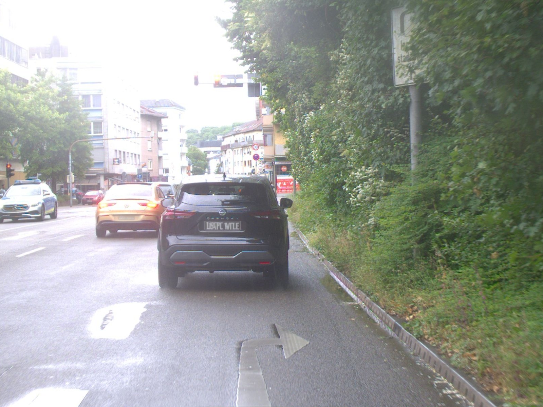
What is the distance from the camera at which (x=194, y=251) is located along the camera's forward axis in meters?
15.2

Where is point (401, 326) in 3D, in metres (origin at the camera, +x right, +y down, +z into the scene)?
(1.32, 1.24, 11.83)

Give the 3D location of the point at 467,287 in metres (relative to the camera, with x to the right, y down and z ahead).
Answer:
(1.93, 0.82, 11.44)

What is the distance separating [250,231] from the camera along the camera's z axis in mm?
14999

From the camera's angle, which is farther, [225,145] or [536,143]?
[225,145]

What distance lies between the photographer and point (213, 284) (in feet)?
49.9

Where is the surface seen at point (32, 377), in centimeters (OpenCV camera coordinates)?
(-186, 135, 909)

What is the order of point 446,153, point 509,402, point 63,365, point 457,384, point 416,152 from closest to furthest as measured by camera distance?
point 509,402 < point 457,384 < point 63,365 < point 446,153 < point 416,152

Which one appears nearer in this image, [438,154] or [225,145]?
[438,154]

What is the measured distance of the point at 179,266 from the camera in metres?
15.1

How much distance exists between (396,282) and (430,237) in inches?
41.4

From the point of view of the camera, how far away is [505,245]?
1010cm

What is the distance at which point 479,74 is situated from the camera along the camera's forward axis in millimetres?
7413

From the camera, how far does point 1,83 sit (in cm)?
6288

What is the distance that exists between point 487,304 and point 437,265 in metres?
2.82

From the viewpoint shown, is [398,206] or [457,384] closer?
[457,384]

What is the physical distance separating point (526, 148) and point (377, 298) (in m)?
5.15

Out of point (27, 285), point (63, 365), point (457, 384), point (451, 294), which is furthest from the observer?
point (27, 285)

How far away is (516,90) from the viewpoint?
7453 mm

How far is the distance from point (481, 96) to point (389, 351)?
3.61 metres

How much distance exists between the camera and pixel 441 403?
26.3 ft

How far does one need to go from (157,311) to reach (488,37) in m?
8.73

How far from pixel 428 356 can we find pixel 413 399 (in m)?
1.90
